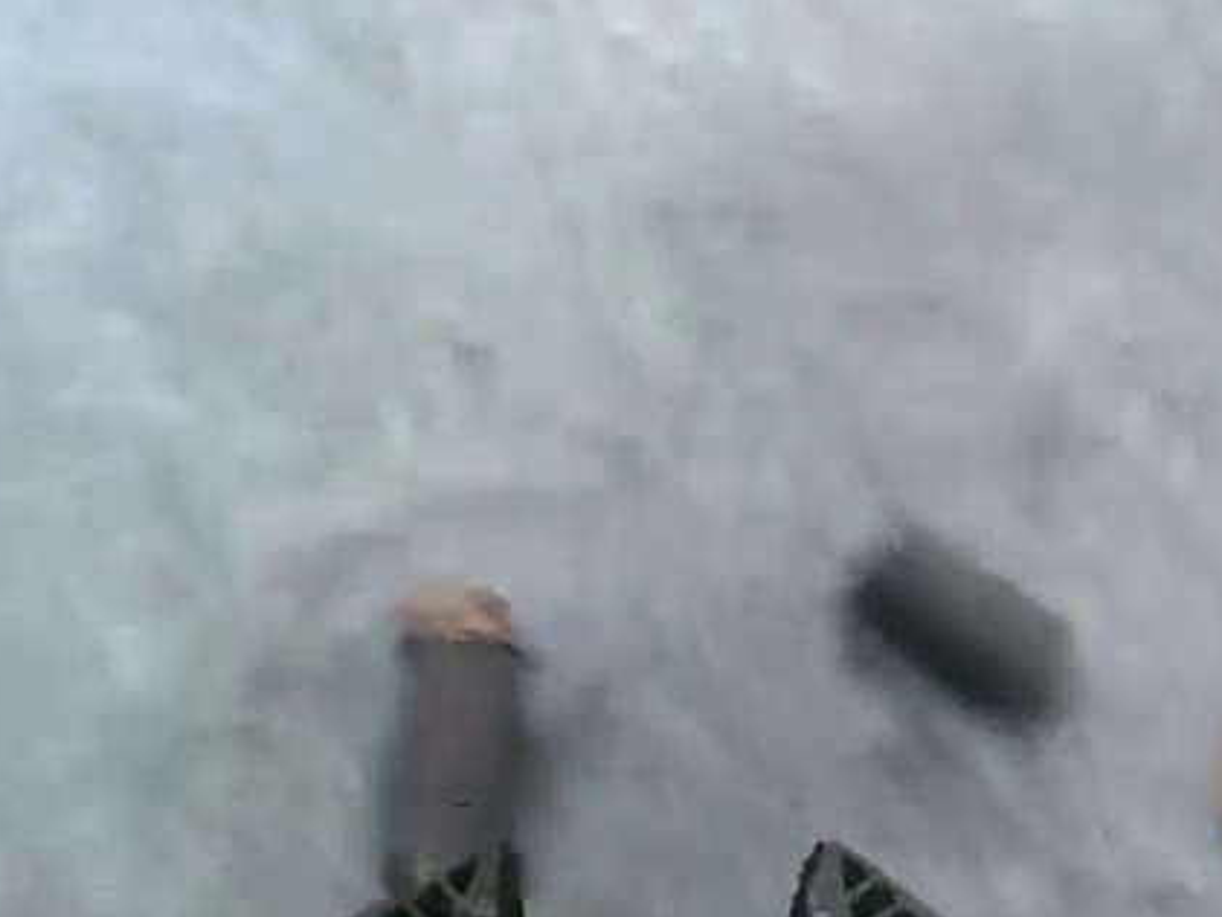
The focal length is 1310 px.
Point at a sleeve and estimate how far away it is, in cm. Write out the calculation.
Location: (451, 750)
Edge pixels: (389, 735), (527, 748)
Span in the image = sqrt((527 - 389)^2 + (748 - 735)^2) = 139 px
Actual span ≈ 2.0 cm
Distance = focal length * actual span / span in the image = 1310 * 2.0 / 139 = 18.8 cm
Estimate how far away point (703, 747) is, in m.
0.198
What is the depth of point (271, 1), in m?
0.264
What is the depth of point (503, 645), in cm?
19.7
